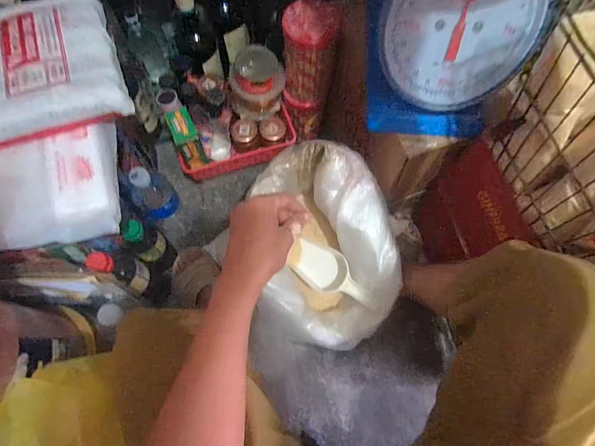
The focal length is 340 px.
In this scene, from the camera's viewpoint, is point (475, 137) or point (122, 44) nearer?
point (475, 137)

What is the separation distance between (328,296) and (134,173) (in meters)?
0.452

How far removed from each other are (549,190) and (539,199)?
2.0 centimetres

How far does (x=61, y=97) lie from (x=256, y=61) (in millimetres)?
366

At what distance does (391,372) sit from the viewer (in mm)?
750

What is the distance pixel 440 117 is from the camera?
0.547 metres

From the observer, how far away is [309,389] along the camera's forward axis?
2.392 ft

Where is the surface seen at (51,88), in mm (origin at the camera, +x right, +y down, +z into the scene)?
(-339, -185, 465)

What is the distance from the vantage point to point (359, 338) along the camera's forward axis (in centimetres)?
63.1

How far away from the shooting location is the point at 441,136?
22.11 inches

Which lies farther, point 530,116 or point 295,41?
point 295,41

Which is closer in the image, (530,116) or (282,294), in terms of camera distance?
(530,116)

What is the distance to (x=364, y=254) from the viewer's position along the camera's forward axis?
637 millimetres

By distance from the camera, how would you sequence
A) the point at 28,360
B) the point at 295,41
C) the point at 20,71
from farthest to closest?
the point at 295,41
the point at 20,71
the point at 28,360

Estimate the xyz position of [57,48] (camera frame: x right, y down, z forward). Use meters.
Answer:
(-0.342, -0.248, 0.483)

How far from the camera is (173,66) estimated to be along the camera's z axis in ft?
2.278

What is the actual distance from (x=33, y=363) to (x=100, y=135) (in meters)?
0.315

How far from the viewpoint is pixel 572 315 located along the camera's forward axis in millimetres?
341

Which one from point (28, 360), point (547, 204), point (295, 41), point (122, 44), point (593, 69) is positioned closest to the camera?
point (593, 69)

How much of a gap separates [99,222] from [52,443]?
0.887ft

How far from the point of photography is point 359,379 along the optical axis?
746 mm

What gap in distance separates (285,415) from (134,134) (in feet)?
2.314

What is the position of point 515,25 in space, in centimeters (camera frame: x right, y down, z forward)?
(29.0, -26.2, 46.8)
